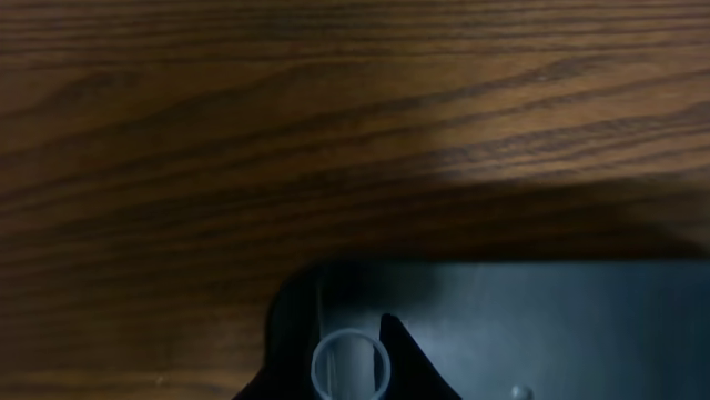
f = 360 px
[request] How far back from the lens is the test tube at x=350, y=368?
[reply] 13.5 cm
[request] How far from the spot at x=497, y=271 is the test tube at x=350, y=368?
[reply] 6.8 cm
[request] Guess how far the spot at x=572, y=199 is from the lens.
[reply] 14.0 cm
